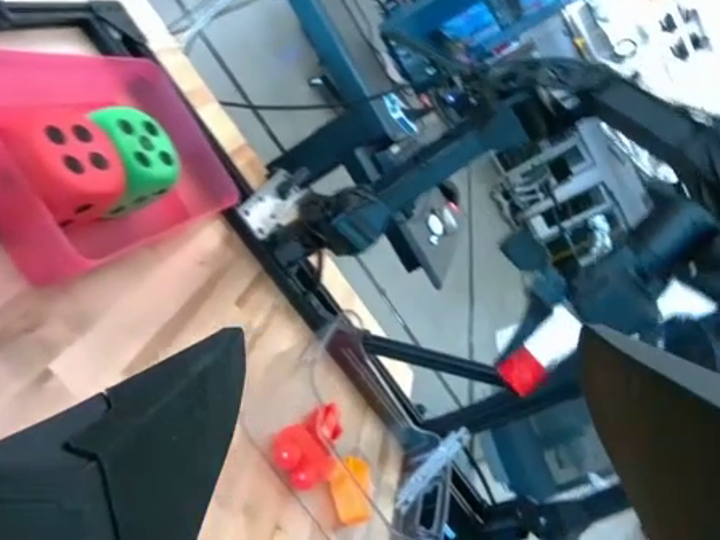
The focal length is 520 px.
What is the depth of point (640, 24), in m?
4.741
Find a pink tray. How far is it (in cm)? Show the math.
Location: (13, 81)
Endpoints: (40, 54), (127, 249)
Apparent size = sqrt((127 - 40)^2 + (249 - 54)^2) = 214 px
Actual size ≈ 18.6 cm
Depth = focal length * actual size / apparent size = 520 * 18.6 / 214 = 45.2 cm
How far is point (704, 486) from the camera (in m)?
0.072
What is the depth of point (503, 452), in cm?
250.8
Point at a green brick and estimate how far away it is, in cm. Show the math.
Location: (137, 135)
Endpoints: (129, 108), (146, 205)
Apparent size = sqrt((146 - 129)^2 + (205 - 108)^2) = 98 px
Actual size ≈ 9.1 cm
Depth = focal length * actual size / apparent size = 520 * 9.1 / 98 = 48.3 cm
